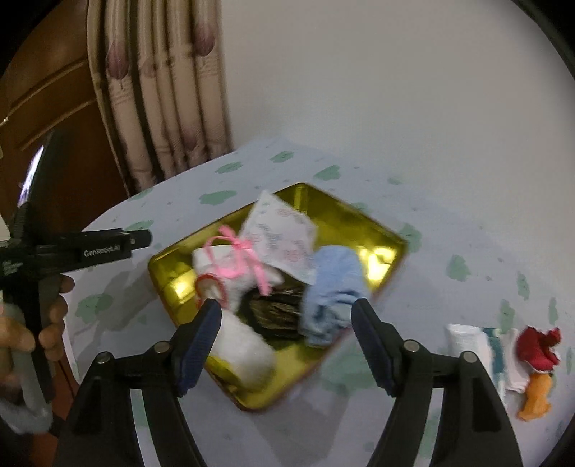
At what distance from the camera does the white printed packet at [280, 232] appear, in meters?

Close to 0.224 m.

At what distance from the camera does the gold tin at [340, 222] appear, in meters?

Close to 0.293 m.

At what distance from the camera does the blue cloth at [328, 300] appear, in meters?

Close to 0.156 m.

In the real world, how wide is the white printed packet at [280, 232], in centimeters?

7.7 cm or so.

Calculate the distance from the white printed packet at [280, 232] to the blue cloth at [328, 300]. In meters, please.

I'd say 0.093 m.

